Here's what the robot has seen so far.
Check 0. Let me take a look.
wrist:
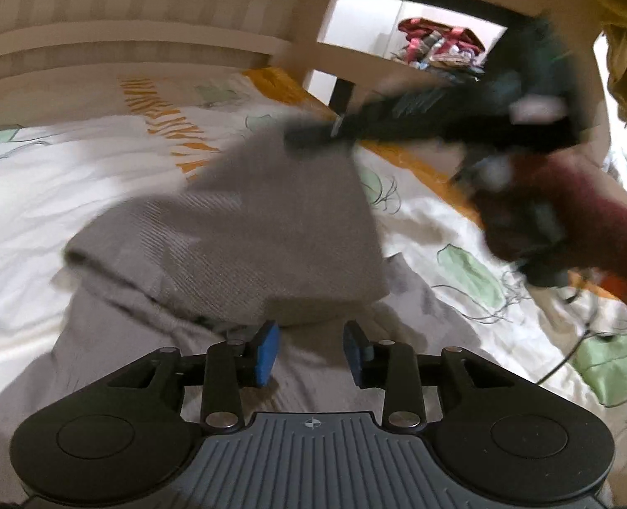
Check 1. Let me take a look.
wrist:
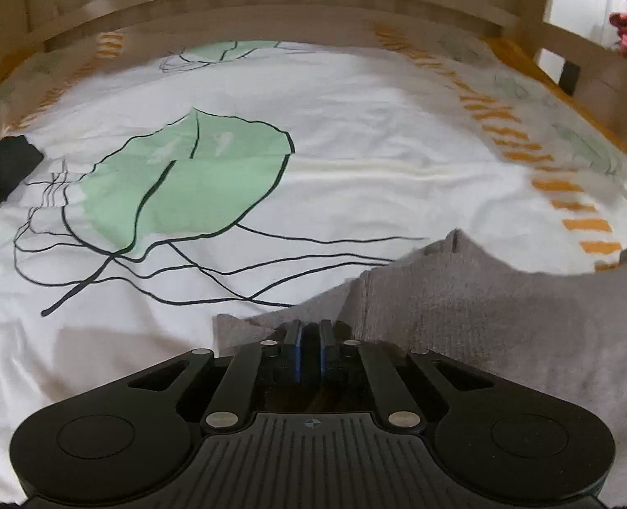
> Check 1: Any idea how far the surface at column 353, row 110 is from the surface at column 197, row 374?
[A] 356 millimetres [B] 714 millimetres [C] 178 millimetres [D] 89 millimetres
[A] 356 millimetres
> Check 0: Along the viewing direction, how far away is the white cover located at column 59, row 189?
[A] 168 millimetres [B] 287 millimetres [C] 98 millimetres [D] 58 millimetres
[B] 287 millimetres
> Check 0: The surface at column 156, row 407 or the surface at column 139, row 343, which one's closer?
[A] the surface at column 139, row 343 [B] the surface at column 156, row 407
[B] the surface at column 156, row 407
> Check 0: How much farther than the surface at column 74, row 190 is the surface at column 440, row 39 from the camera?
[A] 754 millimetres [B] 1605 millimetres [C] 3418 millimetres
[A] 754 millimetres
